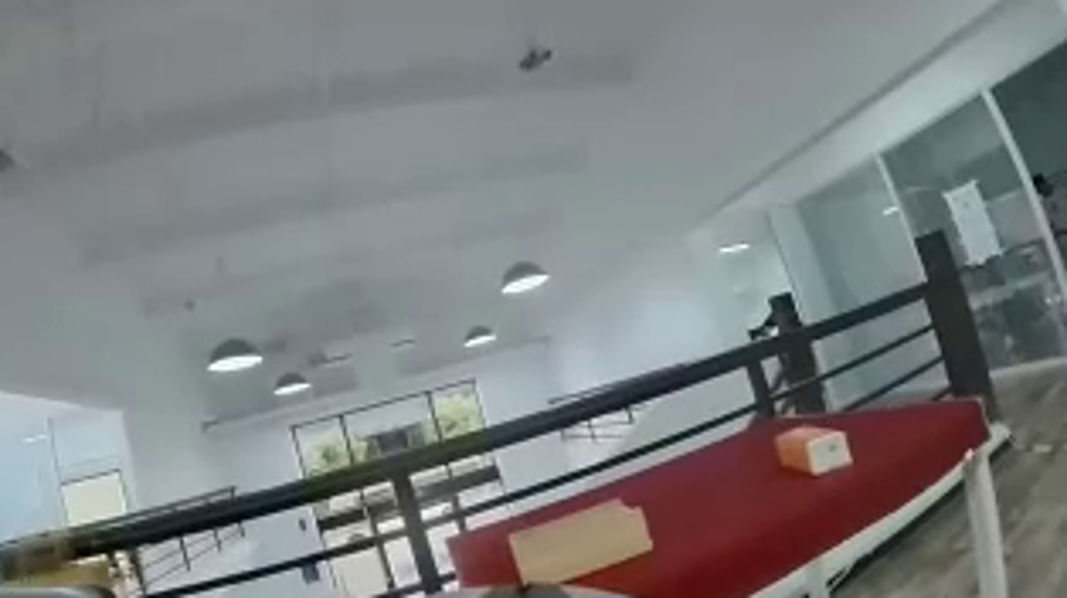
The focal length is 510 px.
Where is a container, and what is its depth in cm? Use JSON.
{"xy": [582, 541], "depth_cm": 84.4}
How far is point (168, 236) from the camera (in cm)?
454.2
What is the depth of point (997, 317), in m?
3.513
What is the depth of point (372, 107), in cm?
390.1
